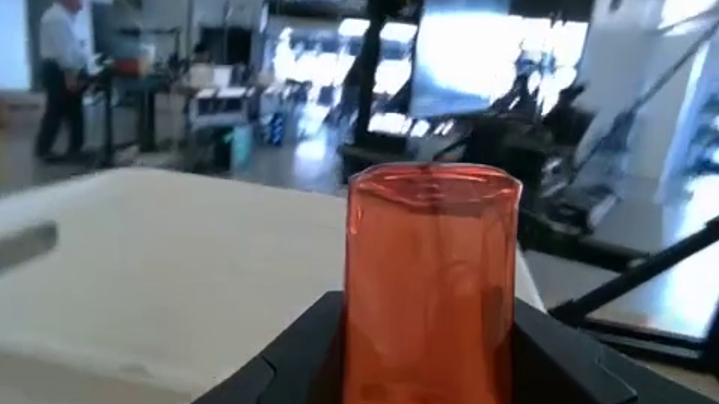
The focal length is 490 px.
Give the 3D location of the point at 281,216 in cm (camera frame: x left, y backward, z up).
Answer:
(7.4, -46.0, -1.4)

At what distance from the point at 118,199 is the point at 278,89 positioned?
13.256ft

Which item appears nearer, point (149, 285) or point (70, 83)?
point (149, 285)

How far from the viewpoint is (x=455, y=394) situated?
8.2 cm

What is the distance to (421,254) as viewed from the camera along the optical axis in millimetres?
85

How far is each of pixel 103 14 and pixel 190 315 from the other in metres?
3.94

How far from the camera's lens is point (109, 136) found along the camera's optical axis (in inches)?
145.63

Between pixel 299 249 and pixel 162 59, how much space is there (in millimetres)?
3777

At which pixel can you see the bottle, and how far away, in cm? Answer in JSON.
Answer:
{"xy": [431, 323], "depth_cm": 8.4}

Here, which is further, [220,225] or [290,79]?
[290,79]

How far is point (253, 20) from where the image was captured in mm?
4408

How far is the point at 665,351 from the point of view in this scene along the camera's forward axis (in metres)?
0.67

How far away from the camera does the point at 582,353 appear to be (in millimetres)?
72

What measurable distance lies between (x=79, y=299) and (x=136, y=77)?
3.74 meters

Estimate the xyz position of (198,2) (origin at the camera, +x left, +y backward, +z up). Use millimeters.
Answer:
(1381, -4236, 1708)

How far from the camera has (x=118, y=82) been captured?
365.5cm

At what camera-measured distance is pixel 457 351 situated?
0.273 feet
